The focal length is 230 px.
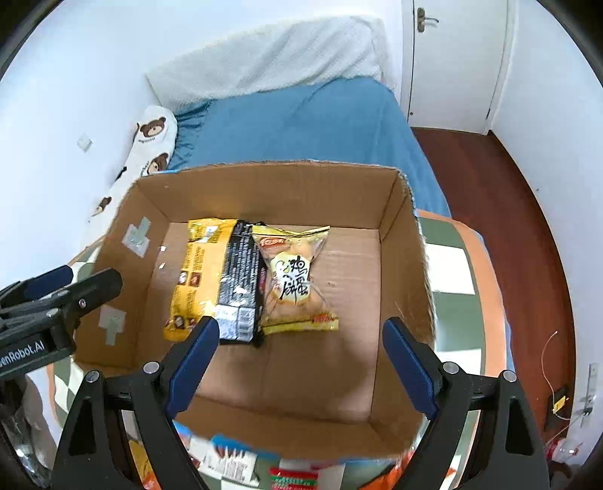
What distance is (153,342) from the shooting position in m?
0.254

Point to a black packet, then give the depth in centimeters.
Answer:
(241,287), 24.8 centimeters

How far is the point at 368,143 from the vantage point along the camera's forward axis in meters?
0.799

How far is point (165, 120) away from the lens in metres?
1.024

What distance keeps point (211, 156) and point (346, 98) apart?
28.72 inches

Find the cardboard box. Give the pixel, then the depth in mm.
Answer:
(400,241), 211 mm

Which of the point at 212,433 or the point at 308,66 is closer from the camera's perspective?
the point at 212,433

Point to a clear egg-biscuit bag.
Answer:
(294,283)

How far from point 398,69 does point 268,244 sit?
157.2cm

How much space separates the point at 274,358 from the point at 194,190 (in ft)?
0.715

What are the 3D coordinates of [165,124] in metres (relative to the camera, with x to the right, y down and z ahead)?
(-0.771, -0.750, 1.015)

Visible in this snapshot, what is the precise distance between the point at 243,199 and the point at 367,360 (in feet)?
0.754

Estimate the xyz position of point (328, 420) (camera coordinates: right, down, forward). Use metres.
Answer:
(0.031, 0.175, 0.200)

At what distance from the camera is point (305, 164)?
0.213 m

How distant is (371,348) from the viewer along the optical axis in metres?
0.229

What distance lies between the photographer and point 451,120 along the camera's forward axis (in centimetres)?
132.3

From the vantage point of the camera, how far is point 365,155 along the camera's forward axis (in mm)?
776

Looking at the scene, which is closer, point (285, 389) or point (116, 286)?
point (116, 286)

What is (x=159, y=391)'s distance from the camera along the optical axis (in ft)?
0.200

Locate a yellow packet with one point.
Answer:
[196, 279]

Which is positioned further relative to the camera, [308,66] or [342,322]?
[308,66]
